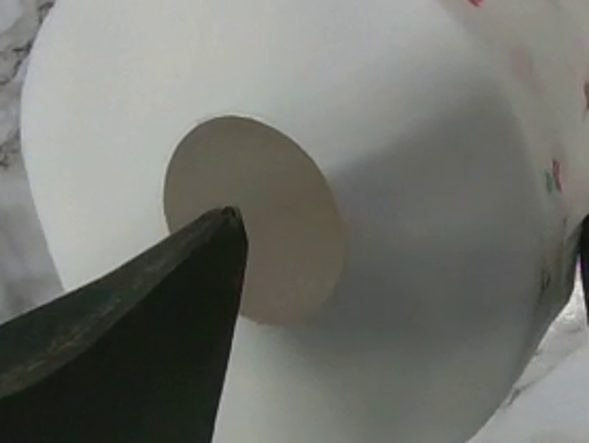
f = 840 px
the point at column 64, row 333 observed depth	98 mm
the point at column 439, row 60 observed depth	122 mm
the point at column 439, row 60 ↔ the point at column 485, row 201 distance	23 mm
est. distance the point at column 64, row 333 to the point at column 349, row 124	55 mm
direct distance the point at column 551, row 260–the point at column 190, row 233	57 mm
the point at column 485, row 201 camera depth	126 mm
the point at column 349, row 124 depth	132 mm
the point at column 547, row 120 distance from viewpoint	132 mm
